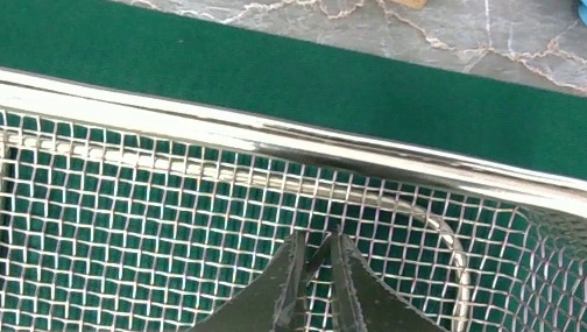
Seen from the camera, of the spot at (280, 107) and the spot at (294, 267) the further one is the spot at (280, 107).
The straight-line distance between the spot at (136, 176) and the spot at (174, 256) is 1.1 in.
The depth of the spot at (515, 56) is 6.0 in.
